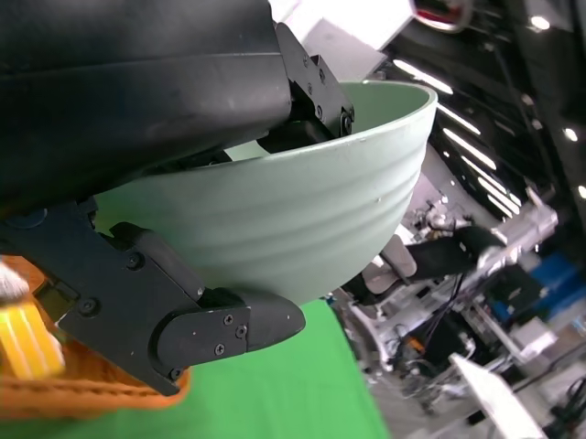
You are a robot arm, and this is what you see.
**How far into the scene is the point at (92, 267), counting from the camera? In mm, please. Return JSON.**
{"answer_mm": 65}

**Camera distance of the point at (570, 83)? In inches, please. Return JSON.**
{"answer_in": 158.2}

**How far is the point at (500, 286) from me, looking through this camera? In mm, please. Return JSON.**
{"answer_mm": 2848}

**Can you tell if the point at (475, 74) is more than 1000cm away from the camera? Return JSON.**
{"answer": false}

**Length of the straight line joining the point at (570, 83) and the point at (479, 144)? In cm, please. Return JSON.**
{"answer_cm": 211.2}

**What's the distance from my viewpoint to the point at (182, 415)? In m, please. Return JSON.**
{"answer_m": 0.377}

